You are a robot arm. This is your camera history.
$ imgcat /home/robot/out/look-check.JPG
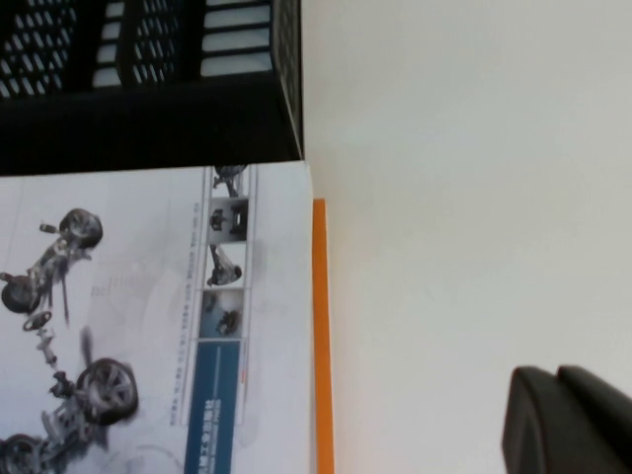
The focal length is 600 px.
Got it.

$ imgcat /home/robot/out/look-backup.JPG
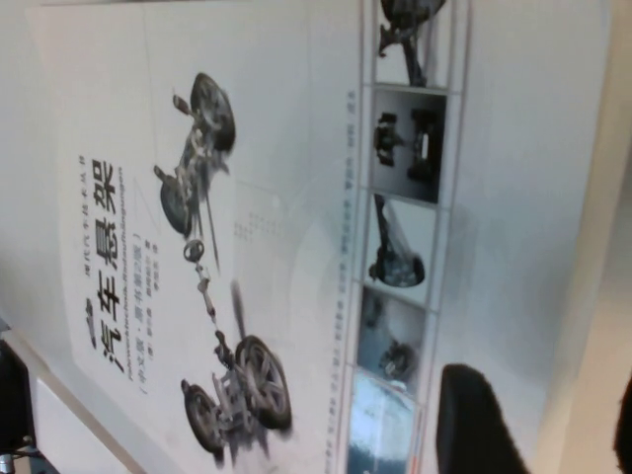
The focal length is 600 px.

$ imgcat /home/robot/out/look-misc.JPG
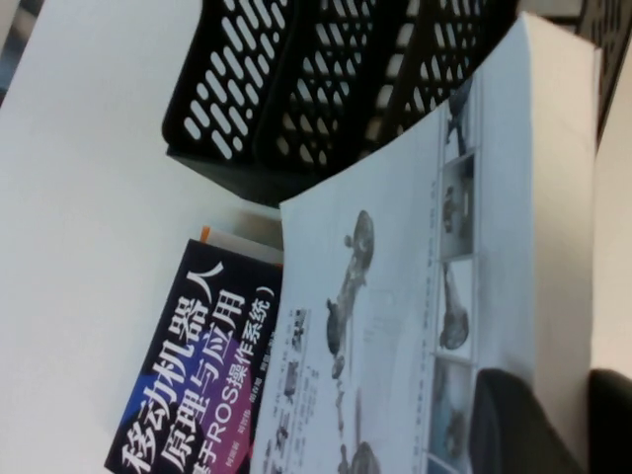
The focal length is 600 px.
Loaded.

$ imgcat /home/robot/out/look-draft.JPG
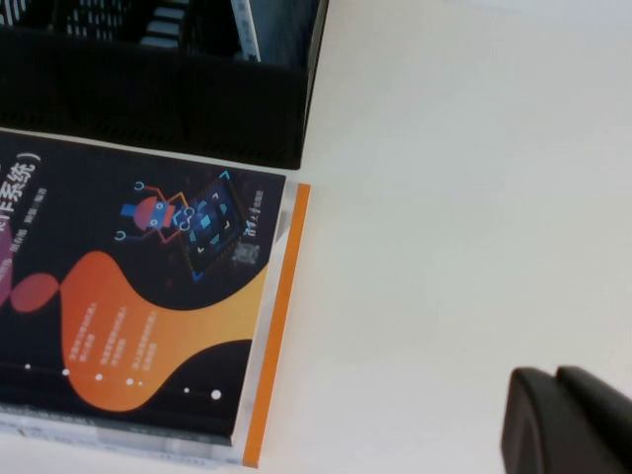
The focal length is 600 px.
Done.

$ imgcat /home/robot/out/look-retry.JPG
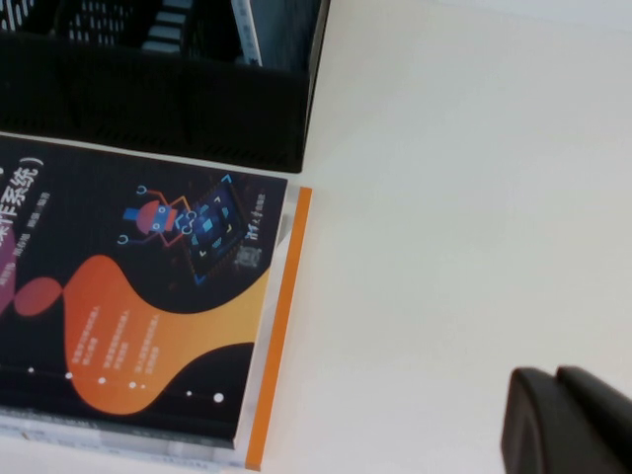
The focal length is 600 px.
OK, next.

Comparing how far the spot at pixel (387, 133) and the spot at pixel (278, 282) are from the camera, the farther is the spot at pixel (387, 133).
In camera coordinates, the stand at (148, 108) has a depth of 39.2 centimeters.
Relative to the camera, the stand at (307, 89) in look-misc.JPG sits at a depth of 39.6 centimeters.
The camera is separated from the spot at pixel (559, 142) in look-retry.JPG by 45.1 centimeters.
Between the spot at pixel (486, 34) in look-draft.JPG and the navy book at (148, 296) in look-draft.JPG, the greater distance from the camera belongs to the spot at pixel (486, 34) in look-draft.JPG.
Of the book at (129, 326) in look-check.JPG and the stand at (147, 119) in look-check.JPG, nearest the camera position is the book.
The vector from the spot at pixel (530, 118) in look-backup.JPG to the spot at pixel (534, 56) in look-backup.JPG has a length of 1.2 centimeters.
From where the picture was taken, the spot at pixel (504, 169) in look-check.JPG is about 33.9 centimeters away.
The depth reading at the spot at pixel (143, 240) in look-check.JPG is 27.9 centimeters.
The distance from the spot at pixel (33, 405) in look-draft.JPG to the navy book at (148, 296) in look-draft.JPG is 7.1 centimeters.
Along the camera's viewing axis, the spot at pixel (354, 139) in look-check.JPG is 35.9 centimeters out.
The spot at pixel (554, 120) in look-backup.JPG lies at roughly 11.7 centimeters from the camera.
